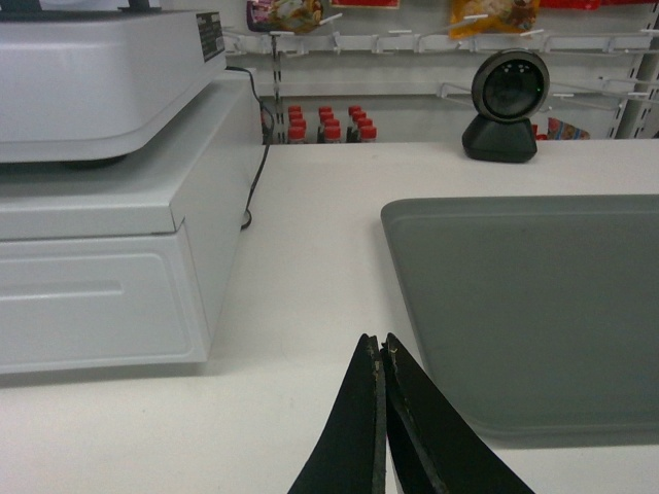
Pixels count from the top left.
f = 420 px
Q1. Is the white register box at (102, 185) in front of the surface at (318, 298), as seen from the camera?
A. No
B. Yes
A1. B

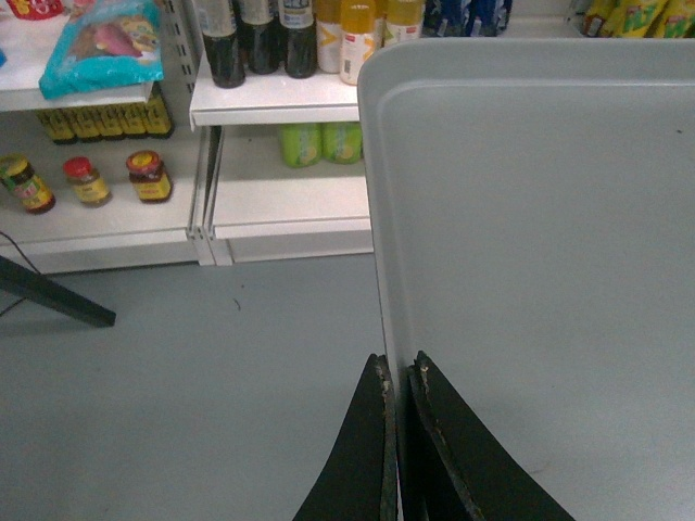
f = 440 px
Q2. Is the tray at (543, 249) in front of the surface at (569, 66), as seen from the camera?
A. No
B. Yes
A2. B

